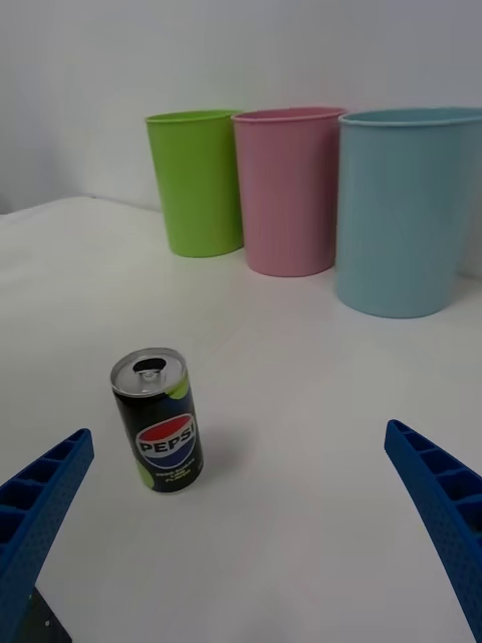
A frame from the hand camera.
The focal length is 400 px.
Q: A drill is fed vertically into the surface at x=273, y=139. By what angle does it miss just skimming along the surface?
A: ~3 deg
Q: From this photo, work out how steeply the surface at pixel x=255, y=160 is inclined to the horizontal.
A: ~88 deg
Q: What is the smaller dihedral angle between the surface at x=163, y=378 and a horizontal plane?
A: ~5 deg
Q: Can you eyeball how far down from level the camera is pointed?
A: ~32 deg
